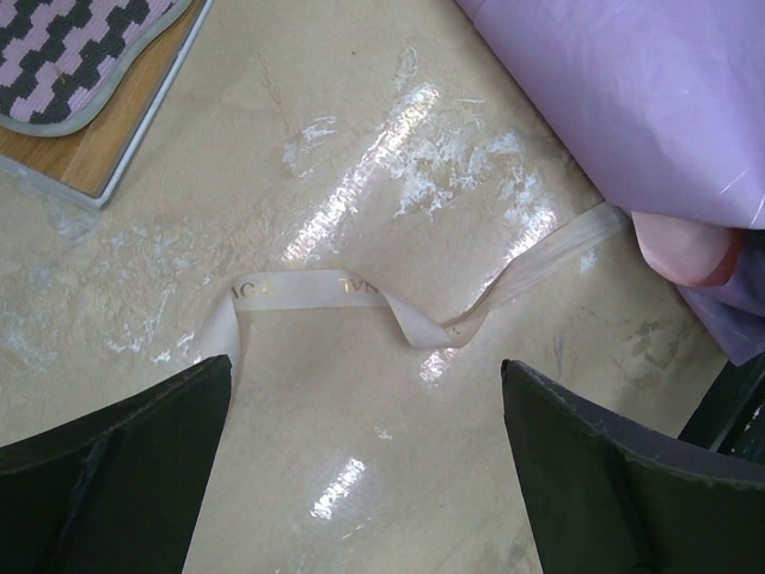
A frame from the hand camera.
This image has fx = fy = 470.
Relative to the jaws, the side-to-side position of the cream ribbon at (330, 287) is 1.2 inches to the left.
